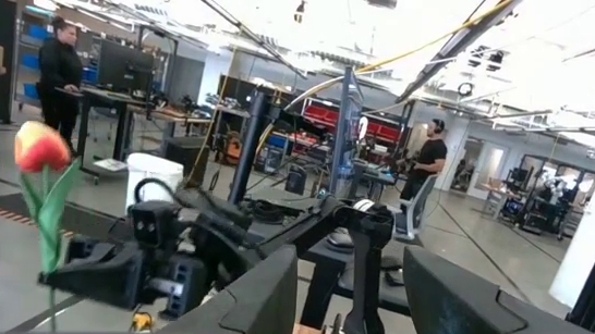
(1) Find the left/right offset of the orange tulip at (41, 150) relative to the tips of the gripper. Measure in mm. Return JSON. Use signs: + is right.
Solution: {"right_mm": -244}
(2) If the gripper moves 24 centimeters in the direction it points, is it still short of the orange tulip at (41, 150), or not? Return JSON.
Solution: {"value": false}
